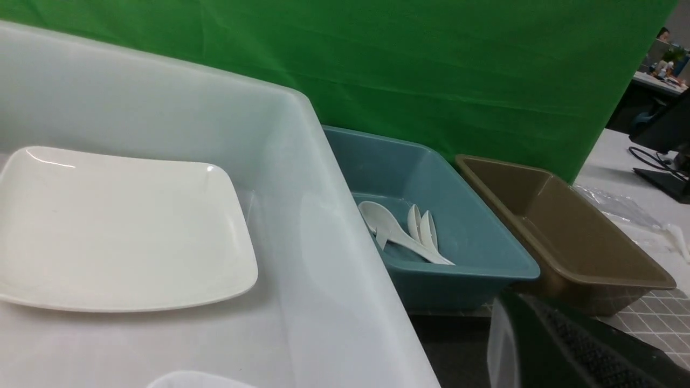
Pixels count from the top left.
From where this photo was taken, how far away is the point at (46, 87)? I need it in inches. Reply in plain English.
The camera is separated from the point at (46, 87) by 20.5in.
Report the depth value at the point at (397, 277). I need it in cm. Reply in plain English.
The camera sees the point at (397, 277) at a depth of 49.1cm.
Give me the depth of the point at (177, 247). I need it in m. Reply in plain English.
Relative to the camera, the point at (177, 247) sits at a depth of 0.503m.
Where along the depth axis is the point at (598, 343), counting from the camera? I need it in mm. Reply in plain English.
From where the picture was taken, the point at (598, 343) is about 91mm away.
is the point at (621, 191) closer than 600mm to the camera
no
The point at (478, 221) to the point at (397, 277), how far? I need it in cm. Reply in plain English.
distance from the point at (478, 221) to the point at (397, 277) is roughly 21.9cm
